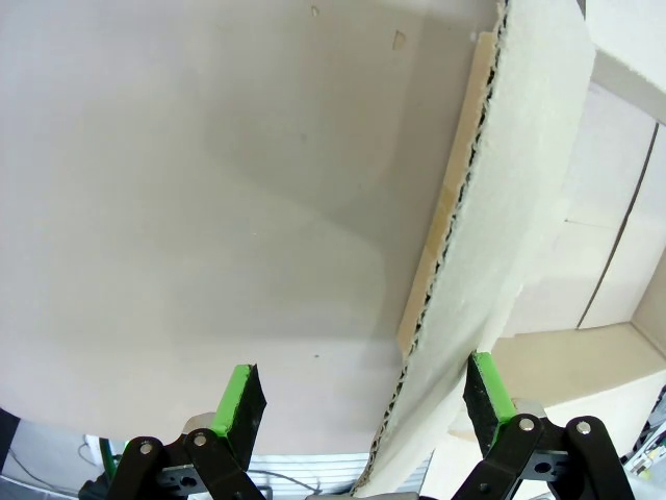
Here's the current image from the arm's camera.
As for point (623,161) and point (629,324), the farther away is point (629,324).
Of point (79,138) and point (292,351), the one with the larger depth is point (292,351).
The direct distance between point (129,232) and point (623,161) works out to 425 millimetres.
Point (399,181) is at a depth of 254 millimetres.
